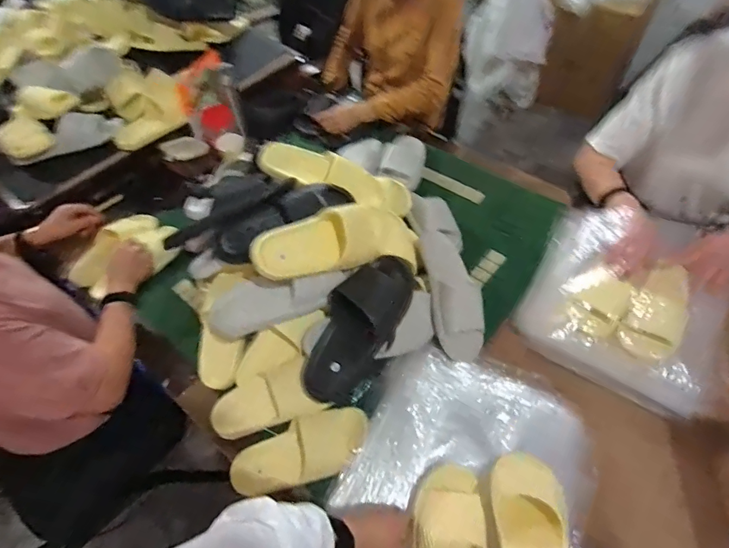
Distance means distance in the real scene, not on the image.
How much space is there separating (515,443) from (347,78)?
1260 millimetres

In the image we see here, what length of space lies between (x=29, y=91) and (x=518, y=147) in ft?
6.034

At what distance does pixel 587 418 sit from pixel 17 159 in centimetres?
140.3

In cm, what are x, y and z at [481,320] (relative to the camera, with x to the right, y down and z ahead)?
(21.6, 8.6, 80.1)

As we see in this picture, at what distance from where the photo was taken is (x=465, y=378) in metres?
0.772

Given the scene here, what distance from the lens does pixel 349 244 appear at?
72.6 cm

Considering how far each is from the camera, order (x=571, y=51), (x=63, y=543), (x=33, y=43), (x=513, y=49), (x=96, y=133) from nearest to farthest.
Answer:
(x=63, y=543) → (x=96, y=133) → (x=33, y=43) → (x=513, y=49) → (x=571, y=51)

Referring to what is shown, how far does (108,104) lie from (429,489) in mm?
1233

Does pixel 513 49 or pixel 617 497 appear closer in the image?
pixel 617 497

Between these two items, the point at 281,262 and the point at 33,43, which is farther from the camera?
the point at 33,43

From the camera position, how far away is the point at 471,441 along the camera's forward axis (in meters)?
0.723

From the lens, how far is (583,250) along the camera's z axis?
2.808 feet

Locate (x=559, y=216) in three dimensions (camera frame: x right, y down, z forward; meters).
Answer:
(0.446, -0.132, 0.989)

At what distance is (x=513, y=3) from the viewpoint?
5.280ft

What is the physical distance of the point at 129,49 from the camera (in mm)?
1164

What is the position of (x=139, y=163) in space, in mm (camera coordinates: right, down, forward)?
(-593, -290, 1138)

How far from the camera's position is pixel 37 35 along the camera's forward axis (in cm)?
124.0

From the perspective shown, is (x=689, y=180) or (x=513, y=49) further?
(x=513, y=49)

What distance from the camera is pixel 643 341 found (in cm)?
80.2

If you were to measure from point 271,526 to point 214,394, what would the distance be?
1.430 feet

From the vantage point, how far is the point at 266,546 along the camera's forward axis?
0.412 meters

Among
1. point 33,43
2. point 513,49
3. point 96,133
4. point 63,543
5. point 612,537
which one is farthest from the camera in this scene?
point 513,49

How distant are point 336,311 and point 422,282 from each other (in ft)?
0.701
